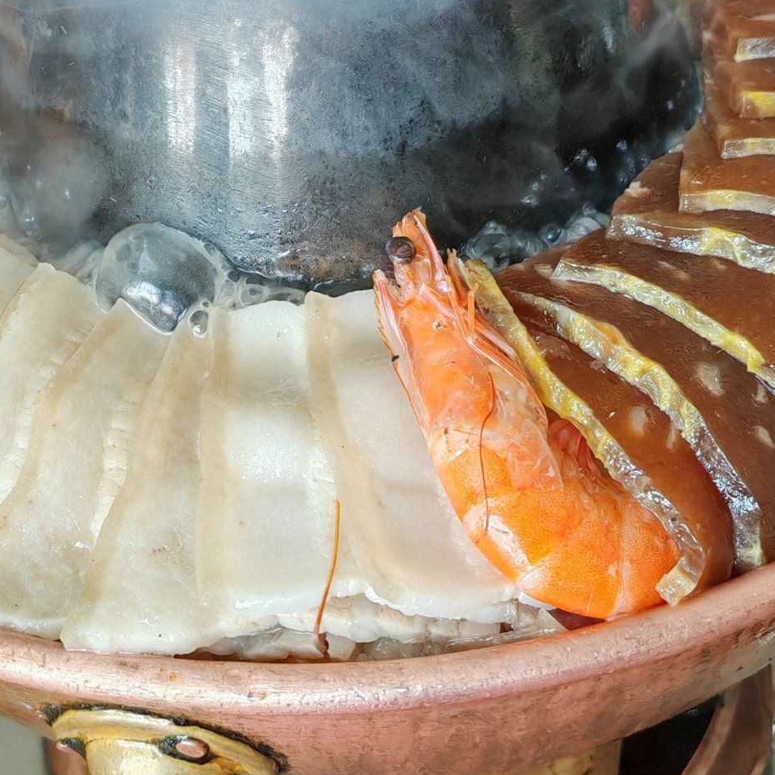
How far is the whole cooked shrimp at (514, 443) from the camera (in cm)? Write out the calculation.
Endpoints: (373, 276), (634, 611)
True size ~ 7.8 cm
Size in pixels = sqrt((634 - 373)**2 + (611 - 276)**2) = 425 px
Focal length ~ 1760 px
Distance from the camera = focal length * true size / size in pixels = 1760 * 7.8 / 425 = 32.3 cm
